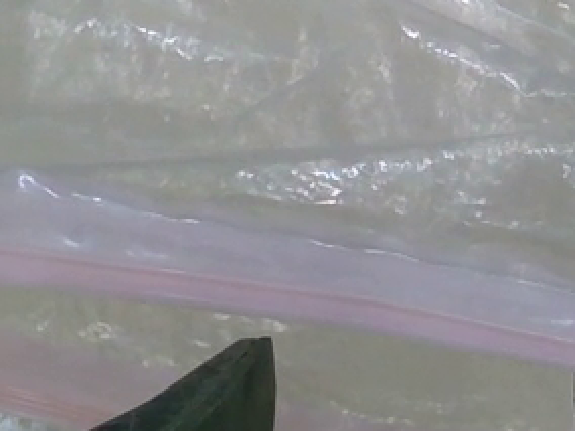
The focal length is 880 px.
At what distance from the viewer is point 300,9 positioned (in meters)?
0.212

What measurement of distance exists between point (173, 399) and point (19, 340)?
10.4 centimetres

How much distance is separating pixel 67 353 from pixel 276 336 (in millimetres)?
46

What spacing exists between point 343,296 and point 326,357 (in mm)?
104

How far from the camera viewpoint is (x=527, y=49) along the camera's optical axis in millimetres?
217

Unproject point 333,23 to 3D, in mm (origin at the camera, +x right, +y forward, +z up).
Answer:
(11, 212, 47)

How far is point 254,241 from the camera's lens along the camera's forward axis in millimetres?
114

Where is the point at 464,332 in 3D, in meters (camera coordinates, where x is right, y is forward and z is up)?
(0.023, 0.112, -0.015)

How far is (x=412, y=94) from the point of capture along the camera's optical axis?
211 millimetres

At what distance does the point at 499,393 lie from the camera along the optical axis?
213mm

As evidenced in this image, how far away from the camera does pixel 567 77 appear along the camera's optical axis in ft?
0.710

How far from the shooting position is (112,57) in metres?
0.209

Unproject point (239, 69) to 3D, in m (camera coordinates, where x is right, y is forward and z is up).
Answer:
(-0.011, 0.211, 0.035)

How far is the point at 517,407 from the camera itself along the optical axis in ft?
0.700

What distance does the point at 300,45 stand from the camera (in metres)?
0.211

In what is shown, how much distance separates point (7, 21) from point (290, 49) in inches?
2.49

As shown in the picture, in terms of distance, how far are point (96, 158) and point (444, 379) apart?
9.7 centimetres
